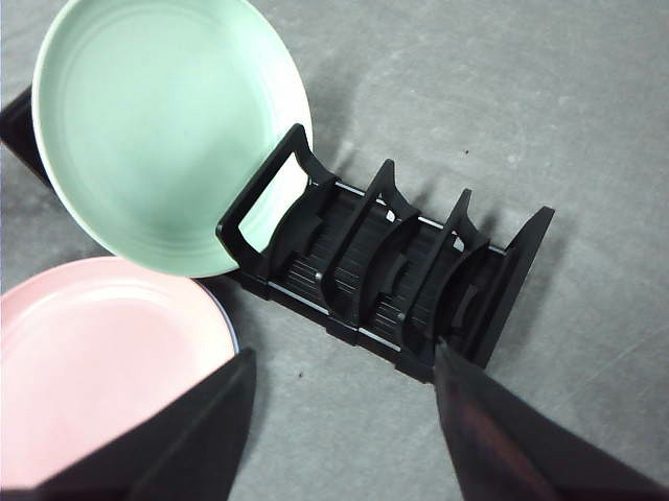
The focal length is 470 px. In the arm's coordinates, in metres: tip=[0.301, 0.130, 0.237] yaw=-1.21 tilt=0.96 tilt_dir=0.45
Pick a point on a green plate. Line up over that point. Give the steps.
Green plate: pixel (165, 98)
Spot straight below the gripper: (382, 479)
Gap right in the image ≈ -0.133 m
Gap up in the image ≈ 0.218 m
Image right, in the arm's axes = (cos(yaw), sin(yaw)) = (cos(-1.21), sin(-1.21)) = (0.353, -0.936)
Image up, in the arm's axes = (-sin(yaw), cos(yaw)) = (0.936, 0.353)
Move = gap right * image right + gap up * image up = -0.133 * (0.353, -0.936) + 0.218 * (0.936, 0.353) = (0.157, 0.201) m
New position = tip + move = (0.301, 0.130) + (0.157, 0.201) = (0.458, 0.331) m
Distance to move = sqrt(0.157^2 + 0.201^2) = 0.255 m
Lined up to begin with (within 0.02 m)? 0.255 >= 0.02, so no
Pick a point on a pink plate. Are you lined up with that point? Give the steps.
Pink plate: pixel (108, 338)
Spot straight below the gripper: (382, 479)
Gap right in the image ≈ -0.198 m
Gap up in the image ≈ 0.093 m
Image right, in the arm's axes = (cos(yaw), sin(yaw)) = (cos(-1.21), sin(-1.21)) = (0.353, -0.936)
Image up, in the arm's axes = (-sin(yaw), cos(yaw)) = (0.936, 0.353)
Move = gap right * image right + gap up * image up = -0.198 * (0.353, -0.936) + 0.093 * (0.936, 0.353) = (0.017, 0.218) m
New position = tip + move = (0.301, 0.130) + (0.017, 0.218) = (0.318, 0.348) m
Distance to move = sqrt(0.017^2 + 0.218^2) = 0.219 m
Lined up (within 0.02 m)? 0.219 >= 0.02, so no
